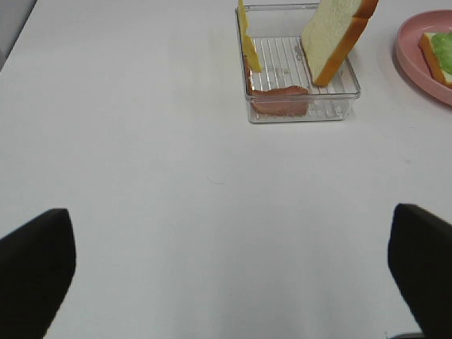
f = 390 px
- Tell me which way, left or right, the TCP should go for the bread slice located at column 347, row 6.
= right
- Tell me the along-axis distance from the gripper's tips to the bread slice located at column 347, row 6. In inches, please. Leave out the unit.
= 15.0
